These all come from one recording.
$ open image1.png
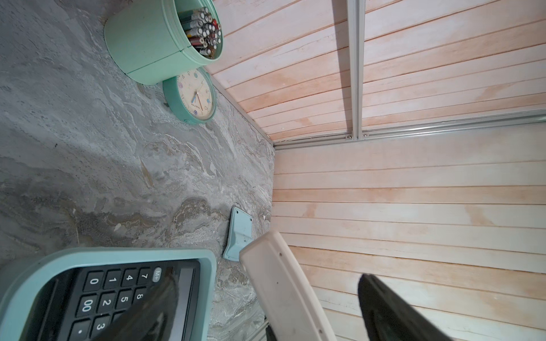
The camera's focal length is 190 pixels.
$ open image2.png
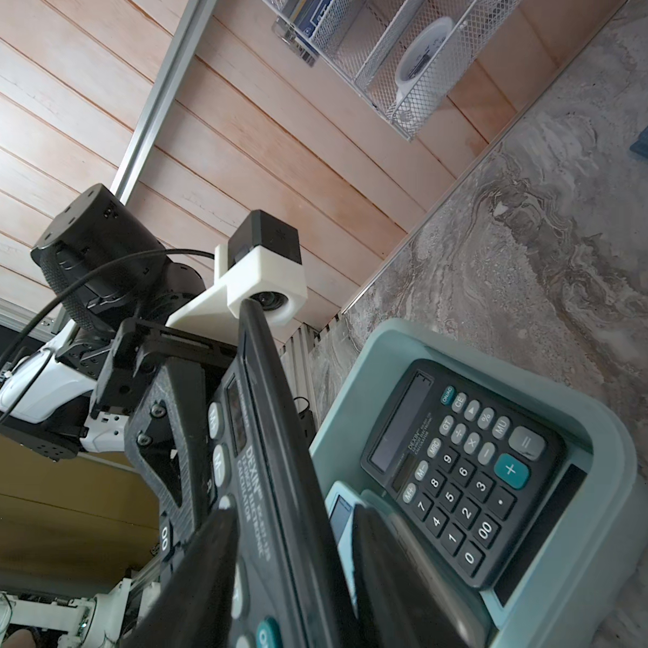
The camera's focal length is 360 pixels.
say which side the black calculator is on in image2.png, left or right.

right

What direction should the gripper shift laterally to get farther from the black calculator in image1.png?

right

